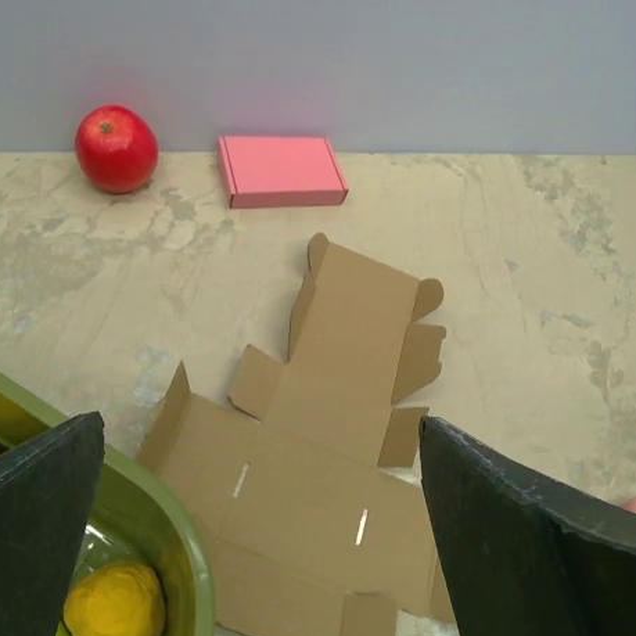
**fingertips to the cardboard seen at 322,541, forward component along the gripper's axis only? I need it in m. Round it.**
0.08 m

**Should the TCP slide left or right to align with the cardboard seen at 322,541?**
right

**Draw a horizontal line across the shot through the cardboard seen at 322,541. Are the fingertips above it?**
yes

